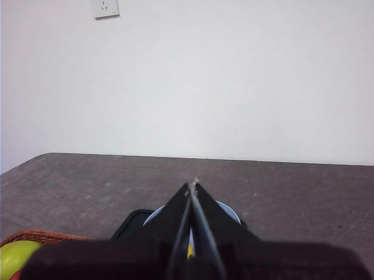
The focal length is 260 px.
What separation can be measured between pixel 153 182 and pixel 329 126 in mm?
516

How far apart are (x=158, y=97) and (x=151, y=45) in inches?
6.23

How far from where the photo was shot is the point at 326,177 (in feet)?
2.26

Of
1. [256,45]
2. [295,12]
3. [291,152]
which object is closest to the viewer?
[295,12]

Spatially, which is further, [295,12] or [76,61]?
[76,61]

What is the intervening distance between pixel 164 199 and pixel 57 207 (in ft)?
0.90

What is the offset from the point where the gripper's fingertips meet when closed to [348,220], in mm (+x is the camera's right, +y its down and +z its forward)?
(317, 136, 413)

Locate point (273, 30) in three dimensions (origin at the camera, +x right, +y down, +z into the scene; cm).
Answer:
(21.3, -28.6, 69.2)

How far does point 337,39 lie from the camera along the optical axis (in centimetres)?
65.7

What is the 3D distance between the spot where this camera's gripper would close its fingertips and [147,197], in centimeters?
58.8

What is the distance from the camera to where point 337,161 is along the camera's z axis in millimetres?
762

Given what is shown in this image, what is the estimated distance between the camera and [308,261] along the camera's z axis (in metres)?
0.05

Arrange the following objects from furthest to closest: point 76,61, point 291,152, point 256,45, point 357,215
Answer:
1. point 76,61
2. point 291,152
3. point 256,45
4. point 357,215

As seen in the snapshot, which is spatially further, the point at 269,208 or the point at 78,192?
the point at 78,192

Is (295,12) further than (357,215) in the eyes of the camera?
Yes

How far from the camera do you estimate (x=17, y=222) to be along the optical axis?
2.076ft

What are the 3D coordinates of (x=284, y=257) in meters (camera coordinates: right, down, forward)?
(0.019, 0.024, 0.054)

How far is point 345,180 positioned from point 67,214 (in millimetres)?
698

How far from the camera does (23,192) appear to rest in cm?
76.6

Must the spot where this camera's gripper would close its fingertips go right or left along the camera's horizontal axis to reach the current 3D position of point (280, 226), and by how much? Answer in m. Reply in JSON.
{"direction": "right", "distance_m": 0.180}

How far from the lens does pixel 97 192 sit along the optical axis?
72.9cm

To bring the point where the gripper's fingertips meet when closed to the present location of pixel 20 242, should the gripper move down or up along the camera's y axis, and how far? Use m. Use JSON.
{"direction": "down", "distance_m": 0.144}

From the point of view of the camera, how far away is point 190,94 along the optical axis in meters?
0.82

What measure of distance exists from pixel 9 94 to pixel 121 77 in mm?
491

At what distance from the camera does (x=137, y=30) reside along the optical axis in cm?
79.3

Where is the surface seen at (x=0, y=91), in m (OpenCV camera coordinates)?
(-0.737, -0.185, 1.019)

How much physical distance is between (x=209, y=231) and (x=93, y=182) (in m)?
0.76
